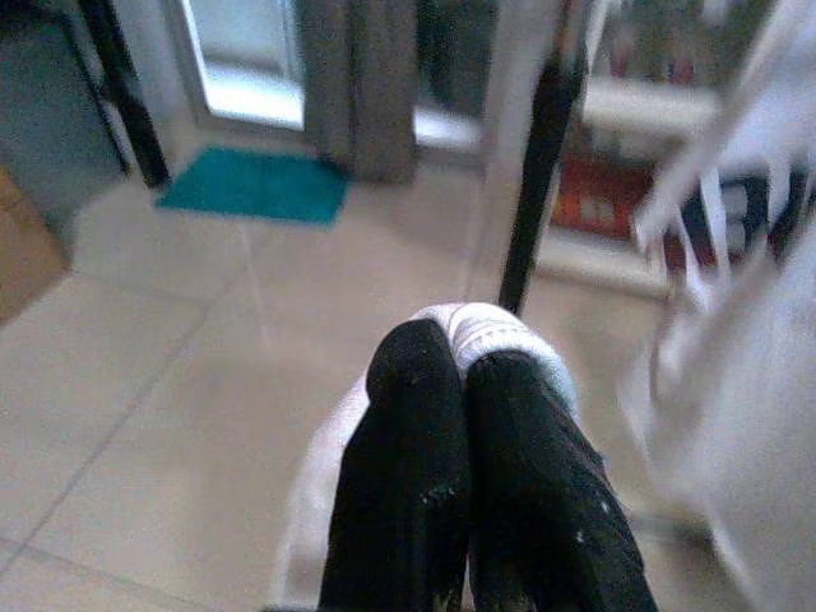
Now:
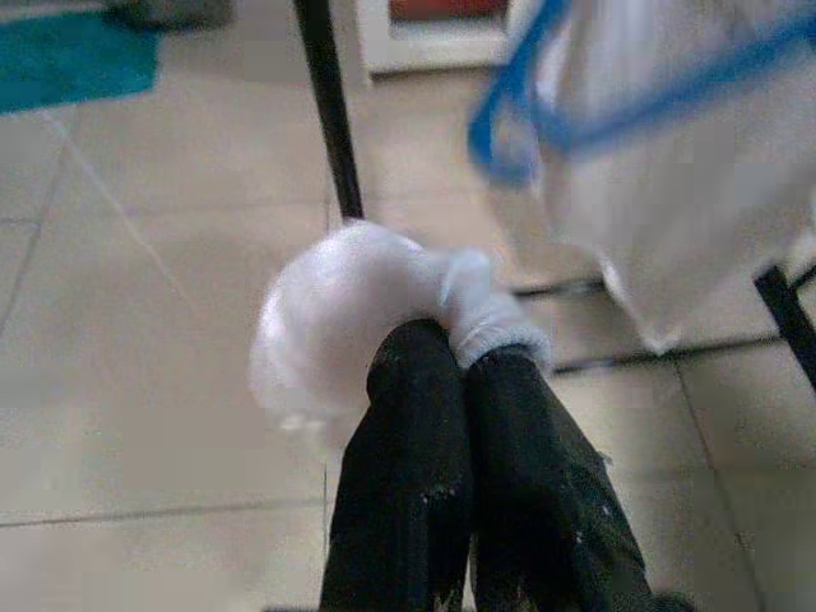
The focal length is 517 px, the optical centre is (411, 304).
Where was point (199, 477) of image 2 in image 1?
[257, 590]
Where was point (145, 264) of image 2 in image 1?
[279, 370]
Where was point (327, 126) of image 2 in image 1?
hidden
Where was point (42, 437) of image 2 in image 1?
[142, 497]
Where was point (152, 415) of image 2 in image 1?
[237, 511]
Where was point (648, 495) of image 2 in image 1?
out of view
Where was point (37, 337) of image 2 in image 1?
[172, 404]
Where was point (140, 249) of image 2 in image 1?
[279, 355]
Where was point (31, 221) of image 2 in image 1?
[203, 304]
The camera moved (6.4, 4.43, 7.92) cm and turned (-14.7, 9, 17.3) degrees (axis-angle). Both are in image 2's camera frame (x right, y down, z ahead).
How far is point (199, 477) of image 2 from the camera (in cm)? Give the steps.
Match in image 1: (257, 590)
Lens distortion: small
Corrected for the turn = (257, 590) rotated by (14.7, -9, -17.3) degrees = (257, 486)
Shift in x = 257 - 199 = 58 px
Pixels from centre = 257 - 411 = -154 px
Depth = (focal length * move right - pixels from centre * move ahead) / shift = (517 * 6.4 - (-154) * 7.92) / 58 = (3308.8 - (-1219.68)) / 58 = 4528.48 / 58 = 78.1 cm
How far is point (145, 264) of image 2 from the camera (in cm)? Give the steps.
Match in image 1: (279, 370)
Lens distortion: small
Corrected for the turn = (279, 370) rotated by (14.7, -9, -17.3) degrees = (198, 289)
Shift in x = 198 - 145 = 53 px
Pixels from centre = 198 - 411 = -213 px
Depth = (focal length * move right - pixels from centre * move ahead) / shift = (517 * 6.4 - (-213) * 7.92) / 53 = (3308.8 - (-1686.96)) / 53 = 4995.76 / 53 = 94.3 cm
